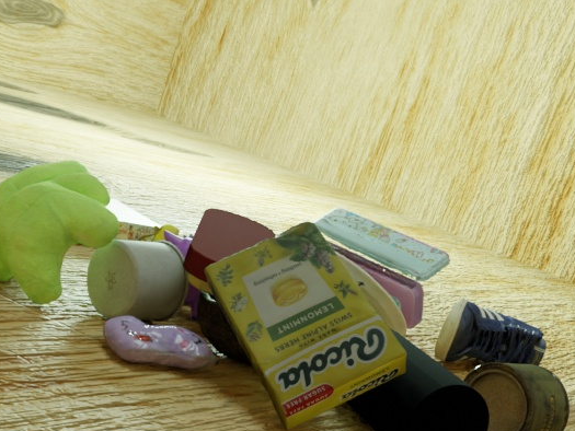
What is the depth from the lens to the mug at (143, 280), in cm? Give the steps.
Opposite edges: (87, 282), (187, 282)
Actual size across the view ~ 10.3 cm
Size in the image = 187 - 87 = 100 px
Focal length ~ 1000 px
Distance = focal length * actual size / size in the image = 1000 * 10.3 / 100 = 103.0 cm
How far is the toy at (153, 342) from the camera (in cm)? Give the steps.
Opposite edges: (102, 332), (217, 356)
Actual size across the view ~ 10.7 cm
Size in the image = sqrt((217 - 102)**2 + (356 - 332)**2) = 117 px
Distance = focal length * actual size / size in the image = 1000 * 10.7 / 117 = 91.5 cm
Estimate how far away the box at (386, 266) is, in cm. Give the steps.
Opposite edges: (322, 216), (421, 320)
Actual size across the view ~ 20.6 cm
Size in the image = sqrt((421 - 322)**2 + (320 - 216)**2) = 144 px
Distance = focal length * actual size / size in the image = 1000 * 20.6 / 144 = 143.1 cm
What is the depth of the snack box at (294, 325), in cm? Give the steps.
Opposite edges: (265, 239), (352, 398)
Actual size across the view ~ 16.3 cm
Size in the image = sqrt((352 - 265)**2 + (398 - 239)**2) = 181 px
Distance = focal length * actual size / size in the image = 1000 * 16.3 / 181 = 90.1 cm
